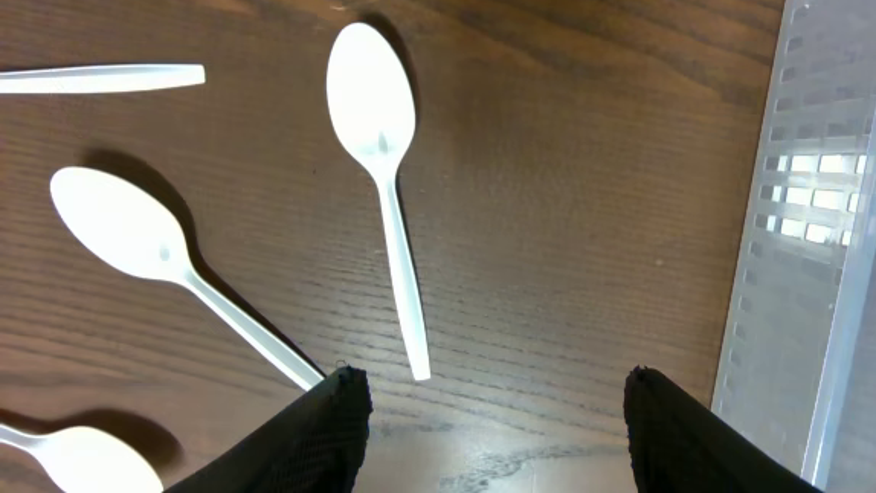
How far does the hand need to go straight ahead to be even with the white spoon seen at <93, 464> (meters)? 0.09 m
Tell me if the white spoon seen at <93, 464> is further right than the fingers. No
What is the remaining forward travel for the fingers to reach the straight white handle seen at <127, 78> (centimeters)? 16 cm
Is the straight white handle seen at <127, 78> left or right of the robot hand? Left
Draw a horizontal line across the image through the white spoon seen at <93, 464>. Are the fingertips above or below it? Above
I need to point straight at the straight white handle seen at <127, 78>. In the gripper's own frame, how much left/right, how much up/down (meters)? Left by 0.17 m, up by 0.03 m
